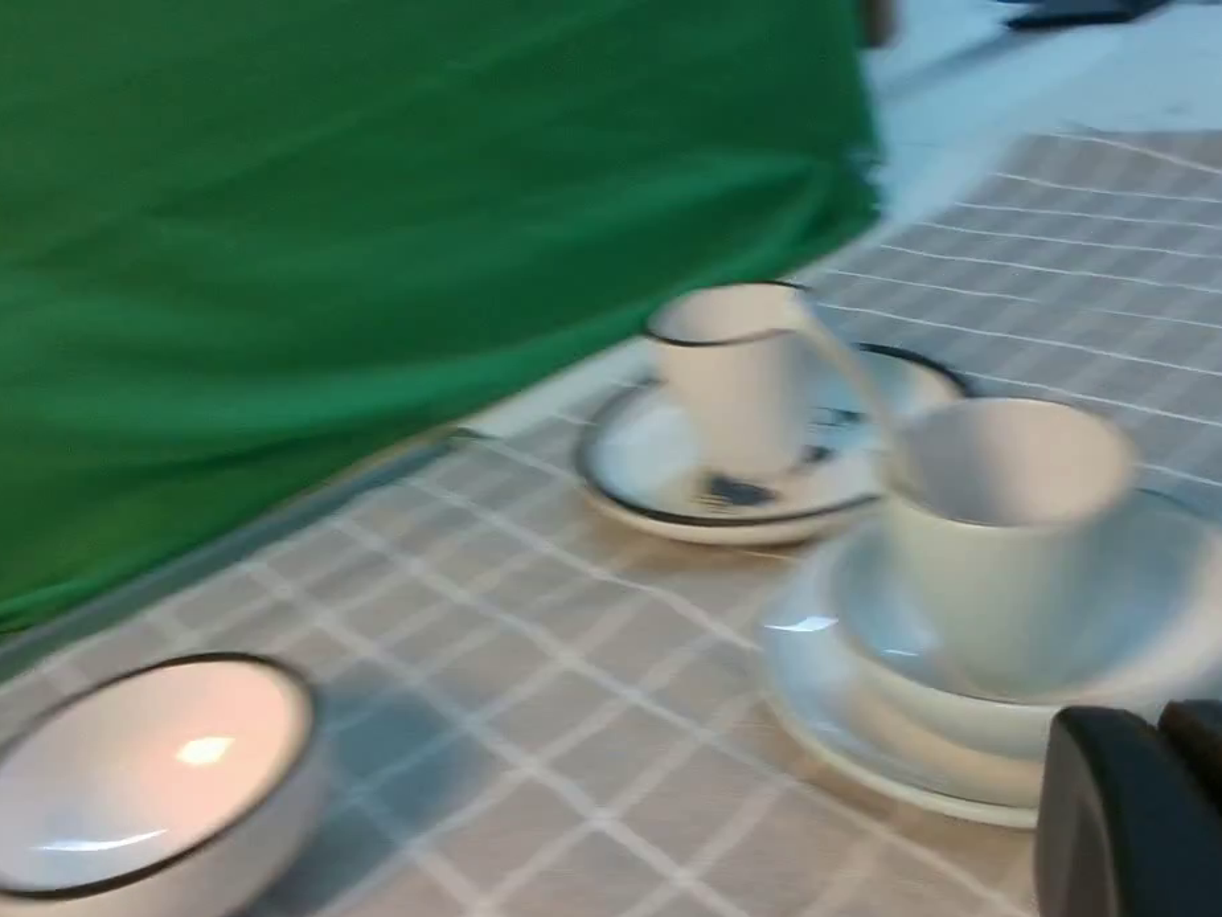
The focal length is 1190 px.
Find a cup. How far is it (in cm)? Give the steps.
Pixel: (1007, 606)
Edge pixels: (888, 538), (1113, 558)
Size in the image = √((1113 − 888)² + (558 − 538)²) = 226 px
Actual size ≈ 6.4 cm
Depth = focal length × actual size ÷ size in the image = 1190 × 6.4 ÷ 226 = 33.7 cm
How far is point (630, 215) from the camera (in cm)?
75.3
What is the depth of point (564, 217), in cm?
72.2
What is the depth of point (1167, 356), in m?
0.605
